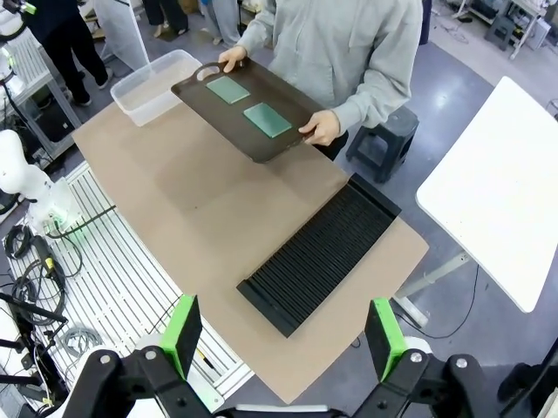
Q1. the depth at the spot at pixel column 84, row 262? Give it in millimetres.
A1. approx. 941 millimetres

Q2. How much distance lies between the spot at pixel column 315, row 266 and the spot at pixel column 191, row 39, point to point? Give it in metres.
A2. approx. 2.623 metres

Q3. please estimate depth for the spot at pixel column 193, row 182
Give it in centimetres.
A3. approx. 92.5 centimetres

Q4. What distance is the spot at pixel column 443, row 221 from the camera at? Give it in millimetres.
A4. approx. 899 millimetres

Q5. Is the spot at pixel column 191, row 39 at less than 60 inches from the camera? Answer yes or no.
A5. no

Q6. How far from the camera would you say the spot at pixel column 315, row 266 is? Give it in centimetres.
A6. approx. 80.7 centimetres

